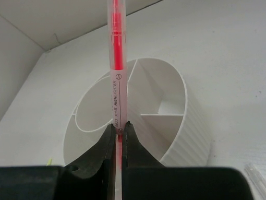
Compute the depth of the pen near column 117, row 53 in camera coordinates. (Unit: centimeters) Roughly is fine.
12 centimeters
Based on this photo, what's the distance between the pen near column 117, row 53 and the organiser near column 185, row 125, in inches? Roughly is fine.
3 inches
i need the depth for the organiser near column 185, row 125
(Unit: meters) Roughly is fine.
0.16 meters
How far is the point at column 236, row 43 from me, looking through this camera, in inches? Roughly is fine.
11 inches
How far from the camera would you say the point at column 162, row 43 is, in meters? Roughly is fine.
0.39 meters
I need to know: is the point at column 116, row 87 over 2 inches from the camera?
yes
